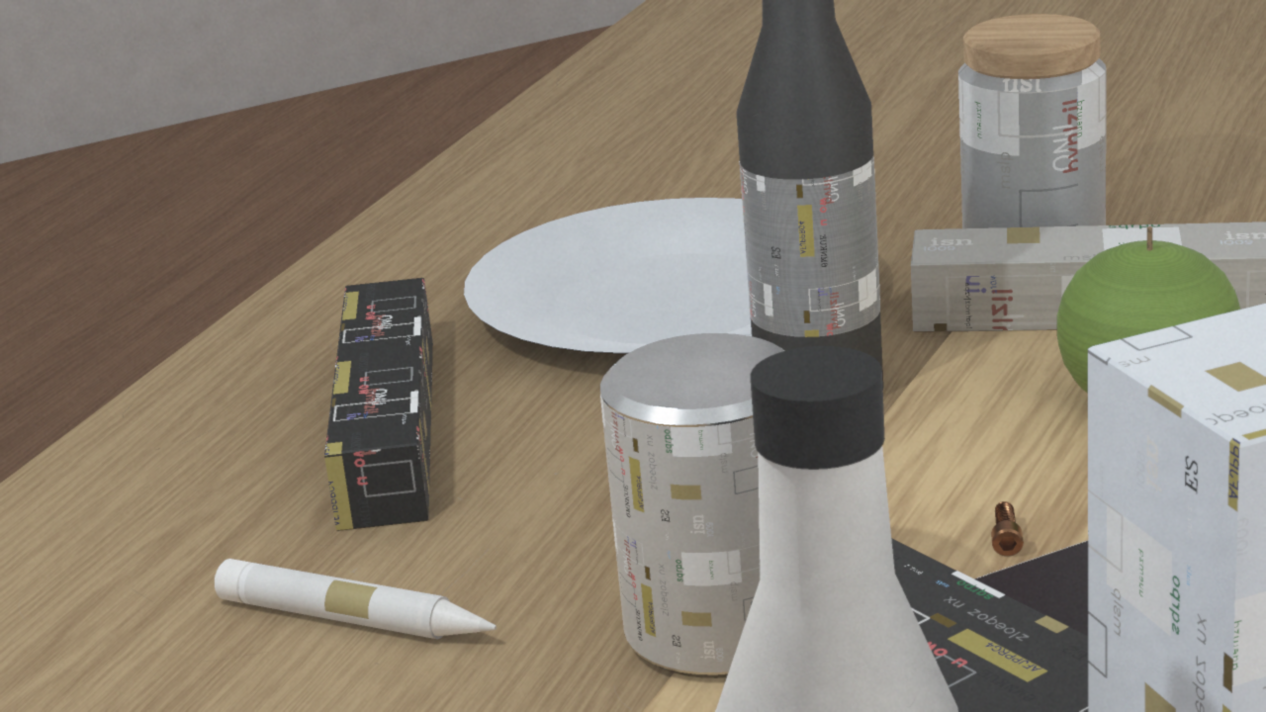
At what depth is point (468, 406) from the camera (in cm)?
105.5

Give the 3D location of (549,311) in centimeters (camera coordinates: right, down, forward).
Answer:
(-4.3, -2.3, 114.0)

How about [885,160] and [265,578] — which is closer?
[265,578]

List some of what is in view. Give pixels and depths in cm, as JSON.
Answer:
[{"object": "marker", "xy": [344, 600], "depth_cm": 86.8}, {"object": "can", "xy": [684, 496], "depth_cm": 78.3}]

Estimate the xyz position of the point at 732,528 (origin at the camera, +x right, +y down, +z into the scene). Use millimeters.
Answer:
(35, 61, 788)

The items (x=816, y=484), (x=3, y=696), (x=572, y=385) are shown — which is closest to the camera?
(x=816, y=484)

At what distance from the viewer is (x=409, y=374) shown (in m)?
1.00

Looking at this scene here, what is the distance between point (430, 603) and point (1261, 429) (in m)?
0.45

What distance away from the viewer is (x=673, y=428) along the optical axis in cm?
77.3

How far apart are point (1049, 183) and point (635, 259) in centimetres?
22.9

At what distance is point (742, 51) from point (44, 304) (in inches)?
67.23

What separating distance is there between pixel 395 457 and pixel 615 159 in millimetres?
469

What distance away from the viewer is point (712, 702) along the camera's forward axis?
0.80m

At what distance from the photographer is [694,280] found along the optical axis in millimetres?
1165

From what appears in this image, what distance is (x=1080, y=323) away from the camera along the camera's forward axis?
0.96m

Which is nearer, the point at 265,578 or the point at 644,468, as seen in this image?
the point at 644,468

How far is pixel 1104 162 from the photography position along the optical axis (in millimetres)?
1126

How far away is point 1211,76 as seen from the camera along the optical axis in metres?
1.42
